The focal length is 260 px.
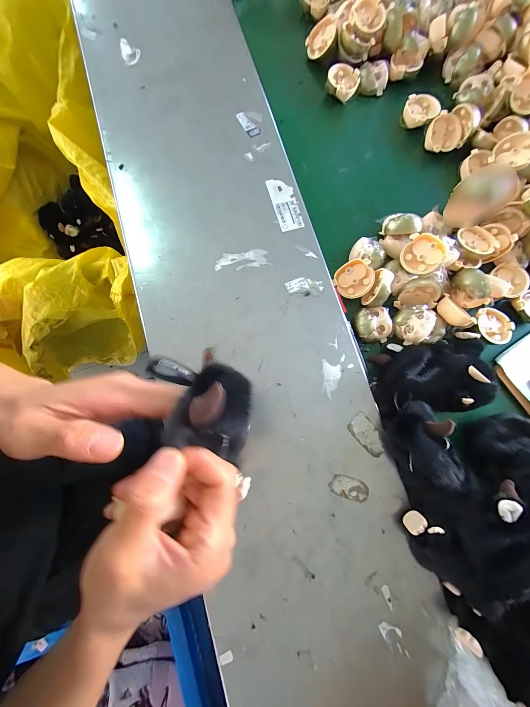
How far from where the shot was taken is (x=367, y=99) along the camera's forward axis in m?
0.422

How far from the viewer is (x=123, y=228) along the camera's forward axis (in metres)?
0.329

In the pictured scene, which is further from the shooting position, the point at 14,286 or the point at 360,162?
the point at 14,286

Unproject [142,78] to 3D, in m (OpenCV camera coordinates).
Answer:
(-0.174, -0.393, 0.378)

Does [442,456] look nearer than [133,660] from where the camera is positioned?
Yes

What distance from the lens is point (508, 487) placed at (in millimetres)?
251

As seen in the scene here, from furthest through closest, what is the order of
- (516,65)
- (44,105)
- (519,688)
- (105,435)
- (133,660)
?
(44,105), (133,660), (516,65), (519,688), (105,435)

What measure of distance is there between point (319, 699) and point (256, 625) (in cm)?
9.0

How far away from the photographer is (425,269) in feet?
1.086

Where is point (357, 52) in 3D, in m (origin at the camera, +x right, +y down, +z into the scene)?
(0.141, -0.462, 0.407)

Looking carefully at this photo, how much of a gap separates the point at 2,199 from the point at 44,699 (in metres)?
0.915

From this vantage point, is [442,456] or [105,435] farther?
[442,456]

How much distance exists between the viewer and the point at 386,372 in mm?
317

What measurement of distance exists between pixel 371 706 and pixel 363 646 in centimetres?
5.0

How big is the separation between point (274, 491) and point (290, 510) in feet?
0.088

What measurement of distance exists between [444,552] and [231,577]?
8.22 inches

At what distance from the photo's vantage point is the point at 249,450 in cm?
29.5

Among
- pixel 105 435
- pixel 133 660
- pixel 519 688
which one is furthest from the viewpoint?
pixel 133 660

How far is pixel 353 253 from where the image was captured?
1.165ft

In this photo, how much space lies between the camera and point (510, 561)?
22.1cm

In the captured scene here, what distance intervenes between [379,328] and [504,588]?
26.3 cm

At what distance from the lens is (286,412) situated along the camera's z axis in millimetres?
305

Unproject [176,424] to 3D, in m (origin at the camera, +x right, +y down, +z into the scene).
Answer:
(-0.056, 0.045, 0.166)
